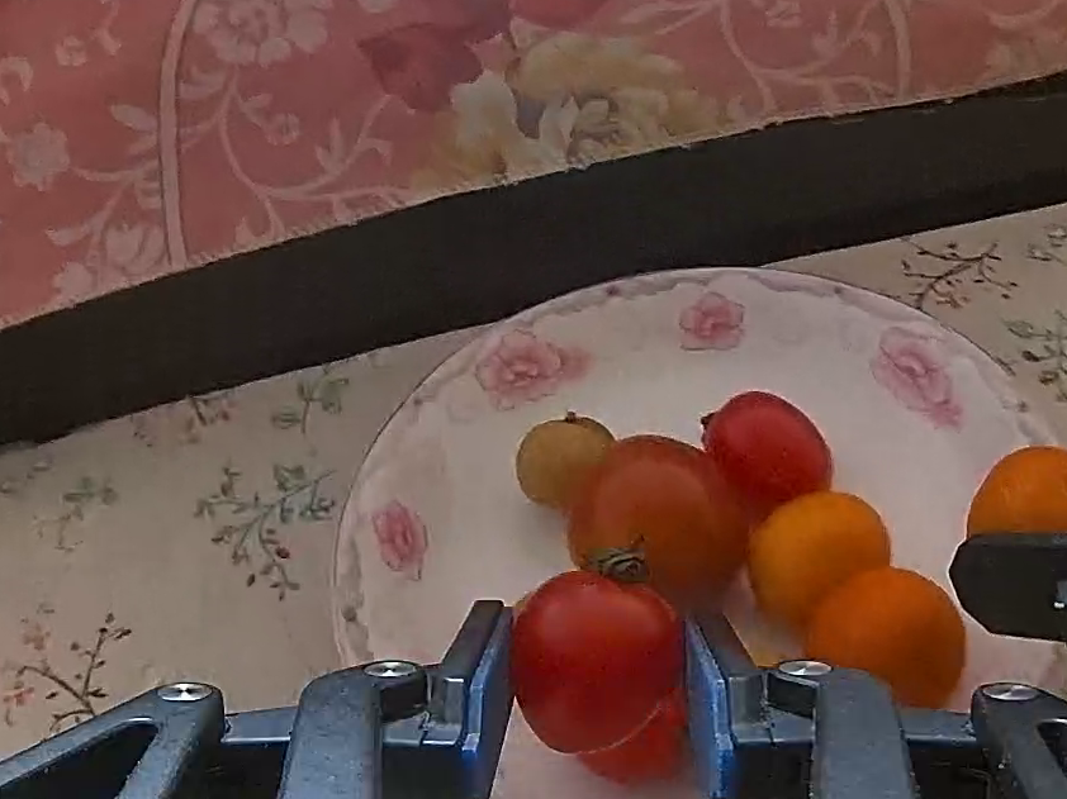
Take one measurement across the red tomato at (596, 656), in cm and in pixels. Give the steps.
True span ≈ 2.7 cm
Edges: (596, 575), (596, 750)
Span in pixels = 750 - 575 = 175 px
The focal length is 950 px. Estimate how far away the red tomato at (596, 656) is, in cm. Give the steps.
Distance = focal length * true span / span in pixels = 950 * 2.7 / 175 = 14.7 cm
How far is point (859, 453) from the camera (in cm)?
25.3
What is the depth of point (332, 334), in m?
0.312
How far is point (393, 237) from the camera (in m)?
0.296
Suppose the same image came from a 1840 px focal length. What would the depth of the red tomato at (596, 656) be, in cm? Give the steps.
Distance = focal length * true span / span in pixels = 1840 * 2.7 / 175 = 28.4 cm
